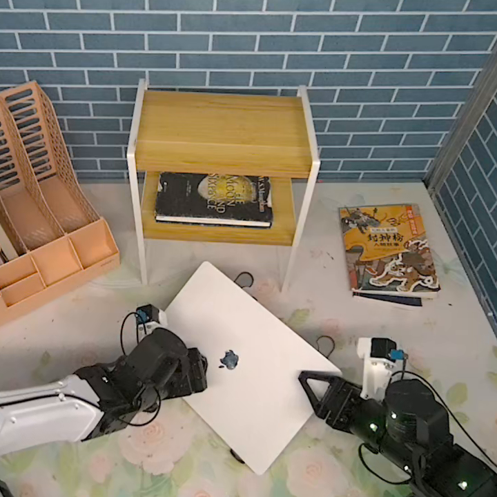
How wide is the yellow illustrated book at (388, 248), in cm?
17.2
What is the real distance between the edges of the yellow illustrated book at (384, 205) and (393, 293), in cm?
22.1
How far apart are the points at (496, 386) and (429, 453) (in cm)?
42.2
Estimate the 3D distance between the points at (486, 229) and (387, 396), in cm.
63.2
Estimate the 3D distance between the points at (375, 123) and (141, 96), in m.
0.580
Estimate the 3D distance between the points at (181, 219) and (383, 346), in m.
0.398
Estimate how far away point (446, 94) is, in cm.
108.3
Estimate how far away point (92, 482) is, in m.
0.809
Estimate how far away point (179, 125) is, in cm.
86.1
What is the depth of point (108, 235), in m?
1.044
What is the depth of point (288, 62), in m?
1.026
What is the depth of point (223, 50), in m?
0.997
